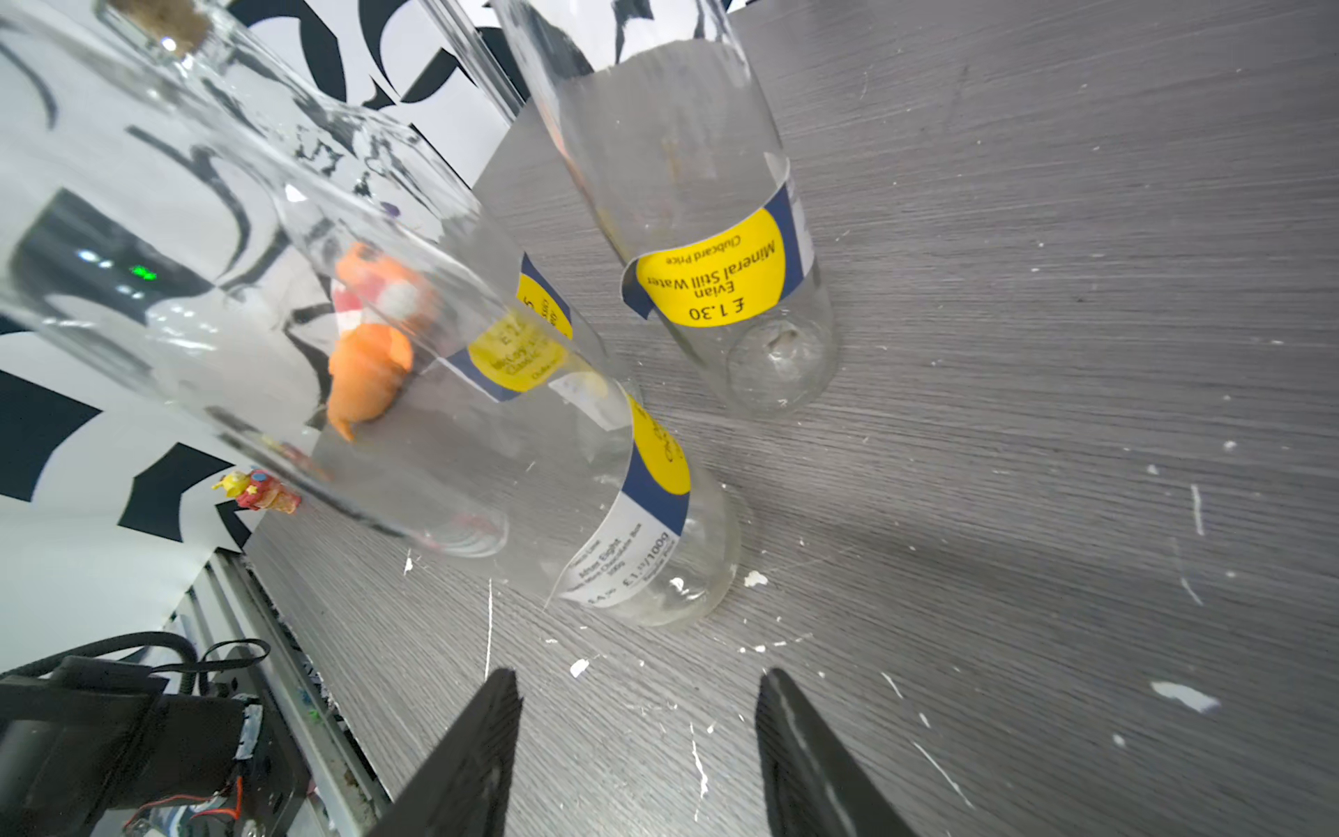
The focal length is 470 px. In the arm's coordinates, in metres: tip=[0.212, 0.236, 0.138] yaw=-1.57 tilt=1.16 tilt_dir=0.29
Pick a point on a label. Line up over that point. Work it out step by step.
Label: pixel (616, 543)
Where the gripper would land: (821, 732)
Error right in the picture ~ -0.025 m
Error up in the picture ~ 0.041 m
Picture right, in the arm's axes = (cos(yaw), sin(yaw)) = (cos(-1.57), sin(-1.57)) = (0.001, -1.000)
Picture up, in the arm's axes = (-sin(yaw), cos(yaw)) = (1.000, 0.001)
Move = error right * picture right + error up * picture up = -0.025 * (0.001, -1.000) + 0.041 * (1.000, 0.001) = (0.041, 0.025) m
Goal = tip + move = (0.212, 0.236) + (0.041, 0.025) = (0.253, 0.261) m
Distance to move = sqrt(0.041**2 + 0.025**2) = 0.048 m
Lined up before the move (within 0.02 m)? 0.048 >= 0.02, so no
